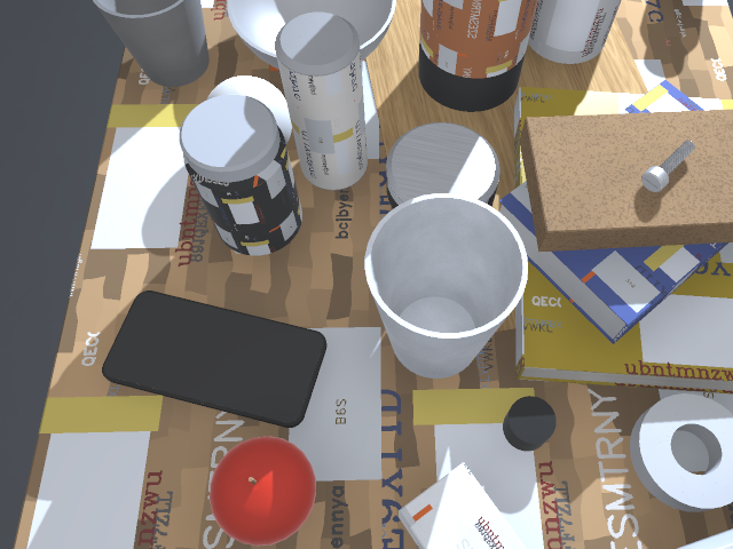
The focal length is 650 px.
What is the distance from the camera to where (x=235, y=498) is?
0.37m

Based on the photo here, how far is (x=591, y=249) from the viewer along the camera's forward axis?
16.44 inches

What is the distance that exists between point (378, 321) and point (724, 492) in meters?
0.25

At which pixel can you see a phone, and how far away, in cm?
(217, 358), 45.2 cm

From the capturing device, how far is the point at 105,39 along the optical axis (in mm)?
1479

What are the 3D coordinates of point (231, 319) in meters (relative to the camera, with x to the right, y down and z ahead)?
(-0.093, 0.032, 0.465)

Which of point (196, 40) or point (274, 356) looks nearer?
point (274, 356)

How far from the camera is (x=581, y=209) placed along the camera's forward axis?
40.1cm

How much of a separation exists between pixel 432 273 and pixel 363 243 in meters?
0.07

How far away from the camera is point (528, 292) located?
44.2 cm

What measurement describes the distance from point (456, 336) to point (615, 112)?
0.28 meters

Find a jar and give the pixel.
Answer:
[242,173]

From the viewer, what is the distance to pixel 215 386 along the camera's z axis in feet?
1.46

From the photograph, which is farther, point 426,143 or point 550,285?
point 426,143

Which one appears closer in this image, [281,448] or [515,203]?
[281,448]

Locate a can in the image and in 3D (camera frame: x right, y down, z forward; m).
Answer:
(324,97), at (-0.026, -0.113, 0.419)

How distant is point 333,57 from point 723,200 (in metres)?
0.26

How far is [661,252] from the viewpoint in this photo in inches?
16.33

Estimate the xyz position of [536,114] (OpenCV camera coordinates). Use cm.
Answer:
(13.4, -12.6, 50.9)

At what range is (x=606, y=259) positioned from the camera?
414mm
